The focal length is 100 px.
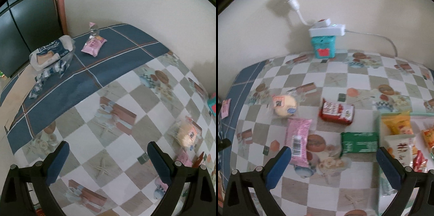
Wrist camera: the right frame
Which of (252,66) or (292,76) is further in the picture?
(252,66)

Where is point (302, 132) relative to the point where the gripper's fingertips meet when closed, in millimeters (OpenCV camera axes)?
(-58, 0, 75)

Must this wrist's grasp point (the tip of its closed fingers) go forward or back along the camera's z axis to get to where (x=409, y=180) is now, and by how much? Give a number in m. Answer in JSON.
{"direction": "back", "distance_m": 0.086}

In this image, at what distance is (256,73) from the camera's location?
397 millimetres

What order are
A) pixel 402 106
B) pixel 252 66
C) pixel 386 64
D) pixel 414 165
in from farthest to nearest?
pixel 252 66, pixel 386 64, pixel 402 106, pixel 414 165

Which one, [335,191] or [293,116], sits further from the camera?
[293,116]

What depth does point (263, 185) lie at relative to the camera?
43 millimetres

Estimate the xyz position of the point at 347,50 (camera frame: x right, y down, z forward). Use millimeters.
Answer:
(85, -242, 369)

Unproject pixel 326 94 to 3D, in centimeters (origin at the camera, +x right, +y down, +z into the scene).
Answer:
(0.1, -3.5, 27.2)

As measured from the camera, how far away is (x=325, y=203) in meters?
0.146

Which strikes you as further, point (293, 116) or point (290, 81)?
point (290, 81)

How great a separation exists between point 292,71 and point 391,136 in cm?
35.9

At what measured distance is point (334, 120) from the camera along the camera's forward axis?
0.218 m

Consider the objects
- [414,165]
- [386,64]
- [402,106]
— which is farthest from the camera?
[386,64]

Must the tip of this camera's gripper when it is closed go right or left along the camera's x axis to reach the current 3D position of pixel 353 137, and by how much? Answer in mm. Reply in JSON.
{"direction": "right", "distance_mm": 44}

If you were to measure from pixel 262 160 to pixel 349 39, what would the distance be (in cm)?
49.8

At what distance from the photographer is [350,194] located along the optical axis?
150mm

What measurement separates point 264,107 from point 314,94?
16.9 centimetres

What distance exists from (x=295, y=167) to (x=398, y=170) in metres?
0.207

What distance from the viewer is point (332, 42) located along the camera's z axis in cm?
28.9

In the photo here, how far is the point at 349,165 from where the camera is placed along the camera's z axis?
0.601 ft

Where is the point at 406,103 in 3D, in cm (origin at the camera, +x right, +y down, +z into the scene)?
(23.0, -1.8, 22.9)

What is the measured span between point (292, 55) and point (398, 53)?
466 millimetres

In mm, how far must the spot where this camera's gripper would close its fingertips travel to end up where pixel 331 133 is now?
97

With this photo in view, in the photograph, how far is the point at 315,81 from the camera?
0.986ft

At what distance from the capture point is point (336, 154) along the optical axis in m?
0.199

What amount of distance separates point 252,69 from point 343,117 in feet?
1.799
